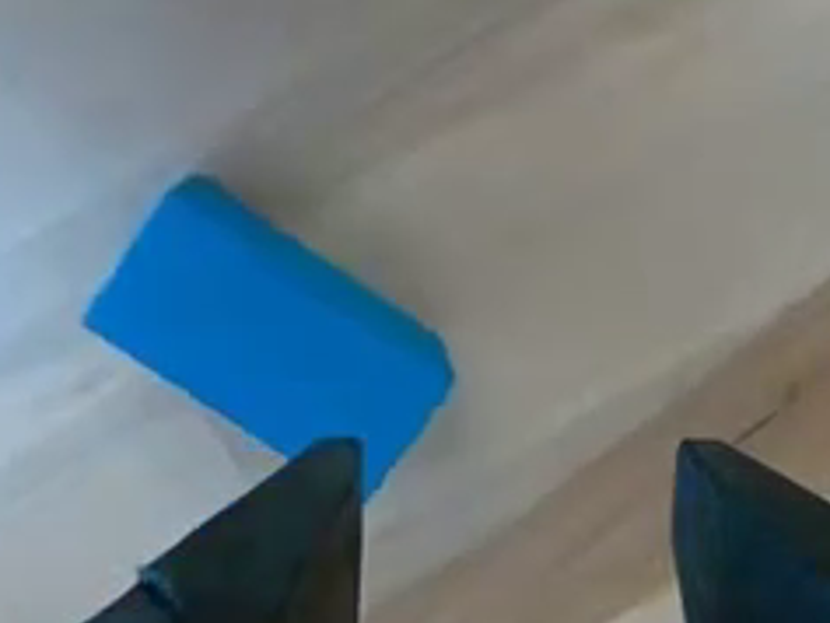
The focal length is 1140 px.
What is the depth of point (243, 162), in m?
0.215
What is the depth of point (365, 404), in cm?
19.7
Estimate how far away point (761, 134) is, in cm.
21.9
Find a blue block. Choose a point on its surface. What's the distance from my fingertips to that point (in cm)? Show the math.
Where the fingertips would meet: pixel (538, 500), depth: about 11.0 cm
Blue block: pixel (267, 330), depth: about 19.3 cm
Forward = object depth - fingertip depth = 19.3 - 11.0 = 8.3 cm
Right of the fingertips: about -3.8 cm
Down from the fingertips: about -1.4 cm
Total distance = sqrt(forward^2 + right^2 + down^2) = sqrt(8.3^2 + (-3.8)^2 + (-1.4)^2) = 9.2 cm
